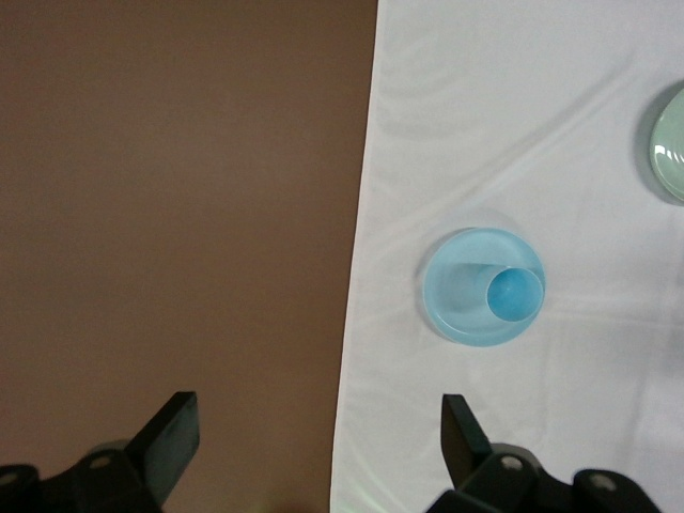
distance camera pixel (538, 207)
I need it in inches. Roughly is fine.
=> I'd estimate 24 inches.
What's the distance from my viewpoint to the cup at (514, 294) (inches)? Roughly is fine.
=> Somewhere near 24 inches.
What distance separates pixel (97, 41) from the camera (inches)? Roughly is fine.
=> Its depth is about 24 inches.
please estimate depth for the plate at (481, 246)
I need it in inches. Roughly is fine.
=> Estimated at 25 inches.
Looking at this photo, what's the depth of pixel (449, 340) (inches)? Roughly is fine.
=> Looks like 26 inches.
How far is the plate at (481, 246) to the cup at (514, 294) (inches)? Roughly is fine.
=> The distance is about 3 inches.
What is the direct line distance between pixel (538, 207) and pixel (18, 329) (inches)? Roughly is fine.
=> It comes to 33 inches.
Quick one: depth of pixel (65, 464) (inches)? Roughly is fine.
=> Its depth is about 28 inches.
